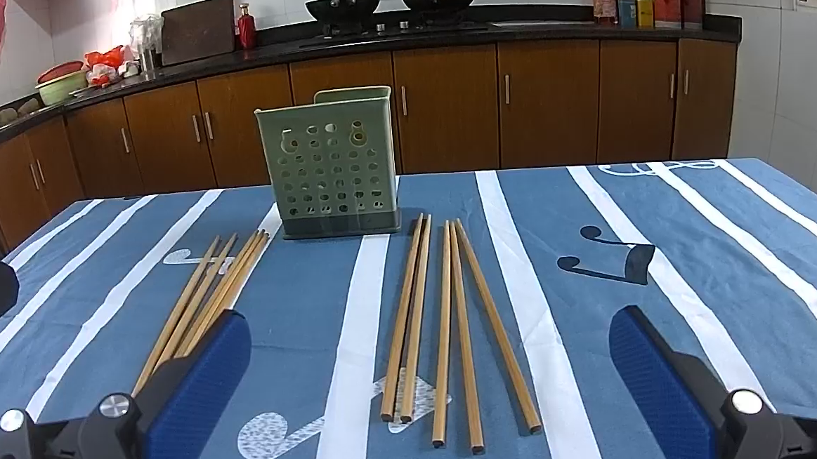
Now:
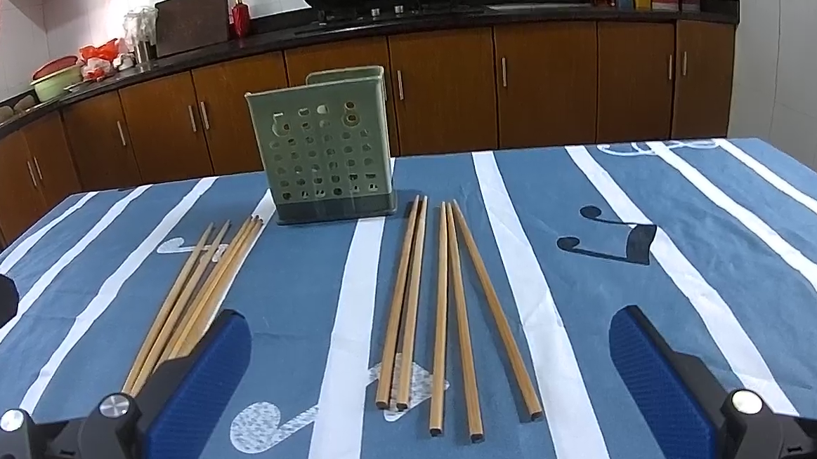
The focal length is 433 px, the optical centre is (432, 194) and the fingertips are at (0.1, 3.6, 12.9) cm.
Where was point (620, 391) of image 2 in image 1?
[618, 401]
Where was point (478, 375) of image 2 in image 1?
[479, 389]
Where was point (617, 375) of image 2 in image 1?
[618, 379]
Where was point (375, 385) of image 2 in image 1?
[380, 398]
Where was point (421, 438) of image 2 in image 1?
[423, 450]
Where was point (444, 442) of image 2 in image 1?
[446, 453]
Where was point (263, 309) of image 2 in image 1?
[270, 322]
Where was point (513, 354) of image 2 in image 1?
[513, 369]
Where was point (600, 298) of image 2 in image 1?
[598, 317]
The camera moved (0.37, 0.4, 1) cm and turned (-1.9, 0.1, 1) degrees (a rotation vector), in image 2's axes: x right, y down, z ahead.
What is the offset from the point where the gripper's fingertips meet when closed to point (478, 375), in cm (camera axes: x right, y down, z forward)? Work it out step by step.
Match in image 1: (479, 389)
Lens distortion: small
Without the rotation = (479, 389) rotated by (1.9, -0.1, -1) degrees = (481, 371)
Disparity in y = 371 - 375 = -4 px, too small to triangulate
Depth ≈ 24.7 cm
Right of the camera ≈ 2.8 cm
Down from the camera ≈ 11.1 cm
From the fingertips = (right, down, depth) - fingertips = (2.8, 11.1, 24.7) - (0.1, 3.6, 12.9) = (2.7, 7.5, 11.8) cm
If I closed now, would that point be between the fingertips? no
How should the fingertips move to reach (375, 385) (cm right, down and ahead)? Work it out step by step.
Match in image 1: (380, 398)
Lens distortion: too large to triangulate
Depth ≈ 24.5 cm
Right of the camera ≈ -3.5 cm
Down from the camera ≈ 11.7 cm
From the fingertips = (right, down, depth) - fingertips = (-3.5, 11.7, 24.5) - (0.1, 3.6, 12.9) = (-3.6, 8.1, 11.6) cm
If I closed now, would that point be between the fingertips? no
